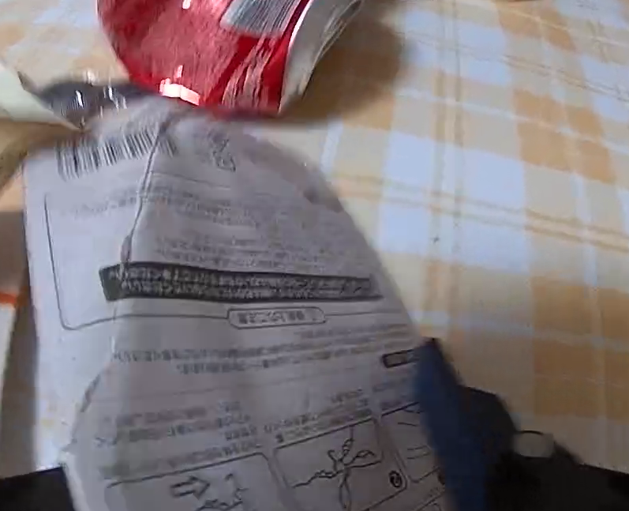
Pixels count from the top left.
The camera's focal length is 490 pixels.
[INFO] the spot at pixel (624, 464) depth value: 12 centimeters
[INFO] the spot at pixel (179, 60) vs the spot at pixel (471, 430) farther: The spot at pixel (179, 60)
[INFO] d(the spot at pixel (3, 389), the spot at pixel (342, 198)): 13 centimeters
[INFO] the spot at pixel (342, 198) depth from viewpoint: 17 centimeters
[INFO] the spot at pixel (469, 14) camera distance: 25 centimeters
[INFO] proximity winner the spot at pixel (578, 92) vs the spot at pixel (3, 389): The spot at pixel (3, 389)
